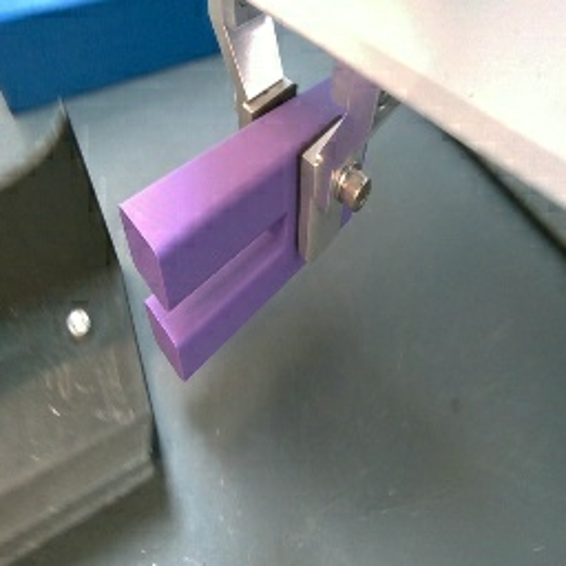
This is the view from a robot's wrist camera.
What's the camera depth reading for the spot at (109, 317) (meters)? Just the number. 0.172
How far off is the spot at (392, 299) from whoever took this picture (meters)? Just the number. 0.194
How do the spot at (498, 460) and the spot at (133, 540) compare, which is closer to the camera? spot at (133, 540)
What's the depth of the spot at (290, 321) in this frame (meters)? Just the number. 0.185
